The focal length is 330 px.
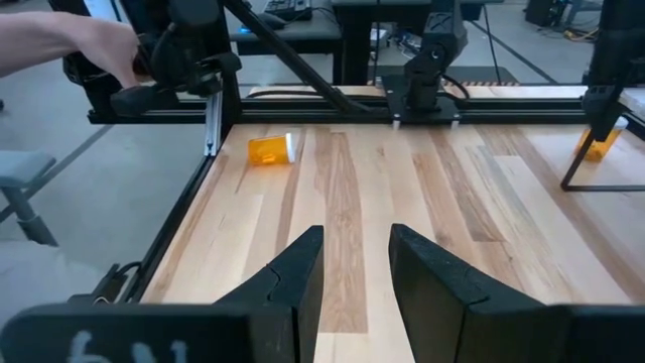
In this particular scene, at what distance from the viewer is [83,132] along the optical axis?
228.9 cm

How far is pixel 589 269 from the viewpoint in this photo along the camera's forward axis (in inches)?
13.91

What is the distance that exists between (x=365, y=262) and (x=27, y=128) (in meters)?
3.017

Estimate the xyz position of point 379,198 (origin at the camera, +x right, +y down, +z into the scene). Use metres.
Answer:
(0.074, 0.021, 0.453)

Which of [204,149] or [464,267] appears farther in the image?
[204,149]

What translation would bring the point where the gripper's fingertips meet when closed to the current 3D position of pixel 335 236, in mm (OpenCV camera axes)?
(0, 47, 289)

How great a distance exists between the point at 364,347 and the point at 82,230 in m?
1.763

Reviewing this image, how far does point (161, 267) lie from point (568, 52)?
419.1 centimetres

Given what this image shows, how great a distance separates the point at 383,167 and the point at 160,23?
0.363 metres

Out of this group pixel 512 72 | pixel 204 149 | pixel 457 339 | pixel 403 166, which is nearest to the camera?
pixel 457 339

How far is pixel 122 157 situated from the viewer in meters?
2.037

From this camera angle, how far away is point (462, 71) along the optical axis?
2.980 meters

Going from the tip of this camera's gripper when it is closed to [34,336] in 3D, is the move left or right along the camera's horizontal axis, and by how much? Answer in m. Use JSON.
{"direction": "left", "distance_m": 0.043}

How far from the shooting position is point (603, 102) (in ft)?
1.279

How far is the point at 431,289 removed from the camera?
0.071 meters

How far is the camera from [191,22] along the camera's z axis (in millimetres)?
395

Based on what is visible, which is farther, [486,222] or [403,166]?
[403,166]

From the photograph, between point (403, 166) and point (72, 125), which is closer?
point (403, 166)

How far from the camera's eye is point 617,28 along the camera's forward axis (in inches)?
13.85

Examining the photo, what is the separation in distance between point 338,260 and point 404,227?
0.278 metres

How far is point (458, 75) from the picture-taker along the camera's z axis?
2.919 m

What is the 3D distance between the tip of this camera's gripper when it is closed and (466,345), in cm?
5.5

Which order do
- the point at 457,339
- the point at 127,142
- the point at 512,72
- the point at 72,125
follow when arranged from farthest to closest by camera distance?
the point at 512,72 > the point at 72,125 > the point at 127,142 > the point at 457,339

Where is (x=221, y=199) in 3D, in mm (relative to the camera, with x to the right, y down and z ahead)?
(-147, 22, 455)

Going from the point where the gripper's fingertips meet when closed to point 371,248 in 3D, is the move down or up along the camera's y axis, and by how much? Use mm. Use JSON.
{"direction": "down", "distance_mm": 58}

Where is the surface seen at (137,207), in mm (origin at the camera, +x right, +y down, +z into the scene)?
(-983, 126, 1686)

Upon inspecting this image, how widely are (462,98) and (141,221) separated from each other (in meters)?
1.564
